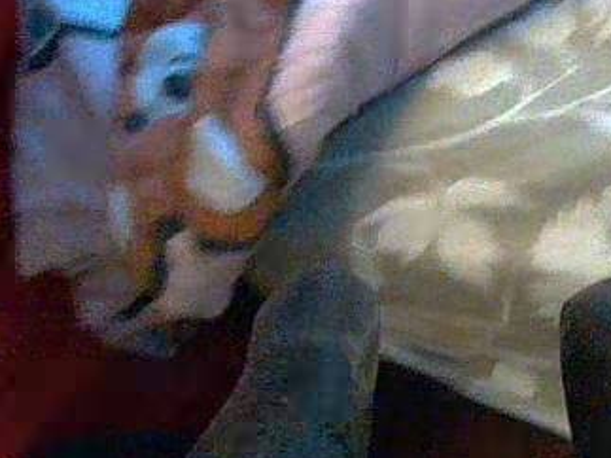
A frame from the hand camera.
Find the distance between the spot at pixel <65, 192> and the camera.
47.6 centimeters
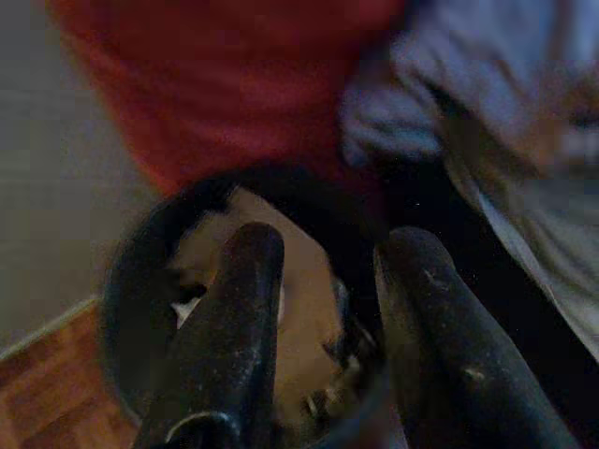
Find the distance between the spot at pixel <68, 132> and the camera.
44.2 centimeters
